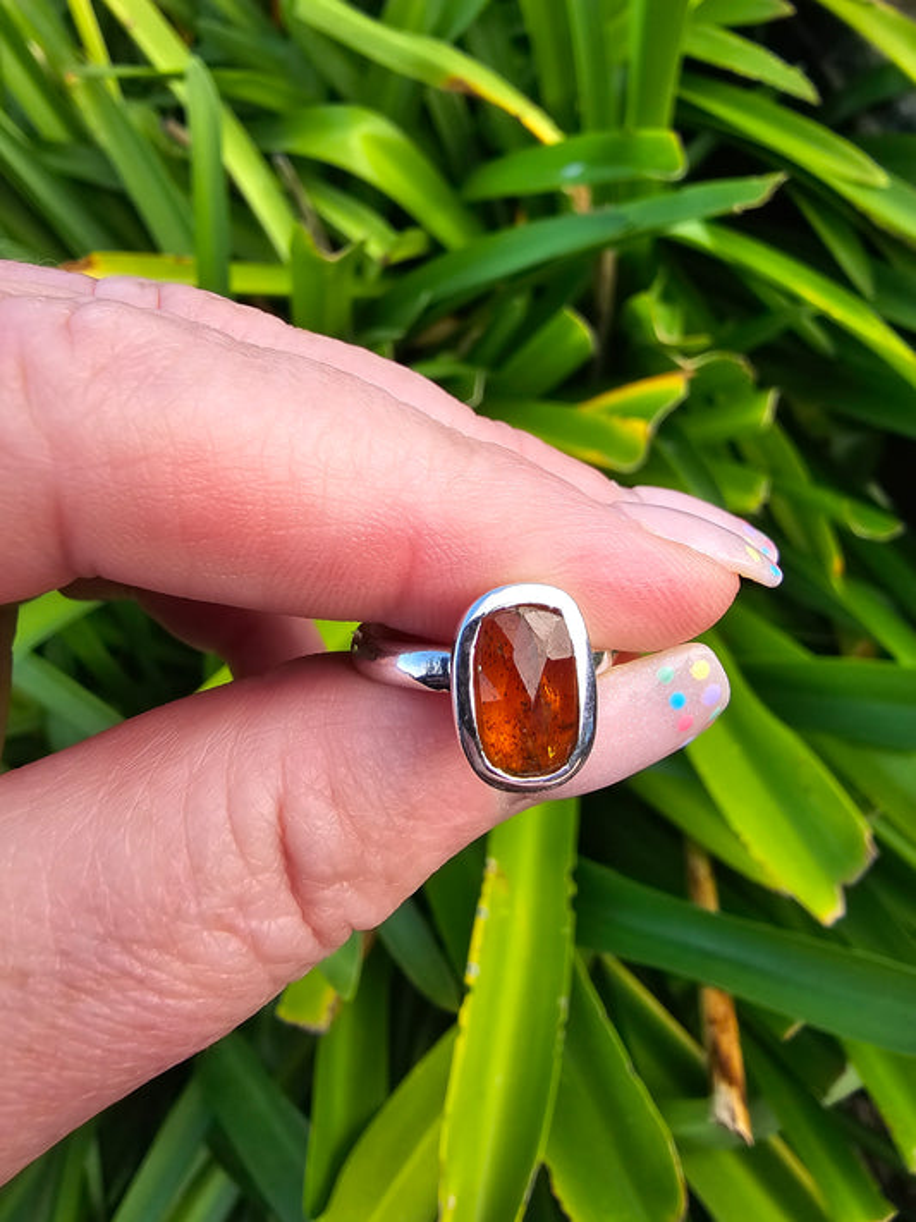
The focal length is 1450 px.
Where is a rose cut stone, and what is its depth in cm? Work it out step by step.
Pixel: (526, 691)
Opposite edges: (521, 605), (531, 775)
Span in pixels = sqrt((531 - 521)^2 + (775 - 605)^2) = 170 px
Real span ≈ 1.3 cm
Distance from the camera = focal length * real span / span in pixels = 1450 * 1.3 / 170 = 11.1 cm
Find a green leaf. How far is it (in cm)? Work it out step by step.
Pixel: (561, 243)
Opposite edges: (385, 299), (777, 176)
Span in pixels = sqrt((777 - 385)^2 + (299 - 176)^2) = 411 px
Real span ≈ 4.9 cm
Distance from the camera = focal length * real span / span in pixels = 1450 * 4.9 / 411 = 17.3 cm
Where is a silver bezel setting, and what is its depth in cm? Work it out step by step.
Pixel: (468, 683)
Opposite edges: (521, 583), (521, 791)
Span in pixels = 791 - 583 = 208 px
Real span ≈ 1.5 cm
Distance from the camera = focal length * real span / span in pixels = 1450 * 1.5 / 208 = 10.5 cm
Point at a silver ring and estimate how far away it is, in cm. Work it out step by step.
Pixel: (504, 683)
Opposite edges: (363, 624), (593, 724)
Span in pixels = sqrt((593 - 363)^2 + (724 - 624)^2) = 251 px
Real span ≈ 1.9 cm
Distance from the camera = focal length * real span / span in pixels = 1450 * 1.9 / 251 = 11.0 cm
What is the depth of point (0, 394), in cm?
11.0
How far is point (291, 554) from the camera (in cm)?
11.9
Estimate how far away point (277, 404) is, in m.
0.116
